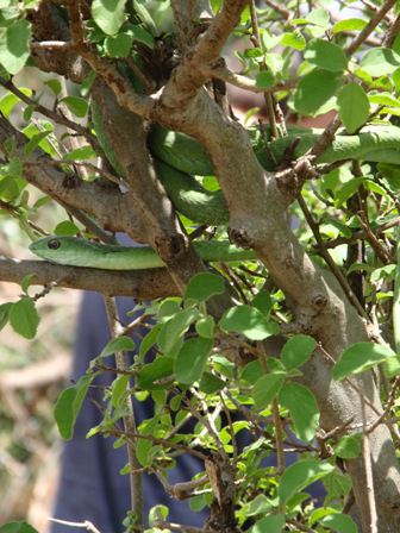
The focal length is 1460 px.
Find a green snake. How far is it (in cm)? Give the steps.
Position in the image: (125, 252)
Edge pixels: (30, 248), (254, 255)
Size in pixels = √((254 − 30)² + (255 − 248)²) = 224 px
Real size ≈ 18.6 cm
Depth = focal length × real size ÷ size in pixels = 1460 × 18.6 ÷ 224 = 121.2 cm
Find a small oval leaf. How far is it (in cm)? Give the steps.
Position in the image: (361, 358)
Edge pixels: (333, 370), (389, 347)
Size in pixels = √((389 − 333)² + (370 − 347)²) = 61 px
Real size ≈ 3.8 cm
Depth = focal length × real size ÷ size in pixels = 1460 × 3.8 ÷ 61 = 91.0 cm
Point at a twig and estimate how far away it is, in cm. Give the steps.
Position in the image: (127, 422)
Edge pixels: (111, 299), (142, 530)
Size in pixels = √((142 − 111)² + (530 − 299)²) = 233 px
Real size ≈ 21.3 cm
Depth = focal length × real size ÷ size in pixels = 1460 × 21.3 ÷ 233 = 133.5 cm
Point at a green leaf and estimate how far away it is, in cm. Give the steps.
Position in the image: (70, 406)
Edge pixels: (60, 433), (86, 374)
Size in pixels = √((86 − 60)² + (433 − 374)²) = 64 px
Real size ≈ 4.8 cm
Depth = focal length × real size ÷ size in pixels = 1460 × 4.8 ÷ 64 = 109.5 cm
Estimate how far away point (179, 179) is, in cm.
116.9
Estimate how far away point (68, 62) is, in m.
1.13
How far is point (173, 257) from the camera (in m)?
1.10
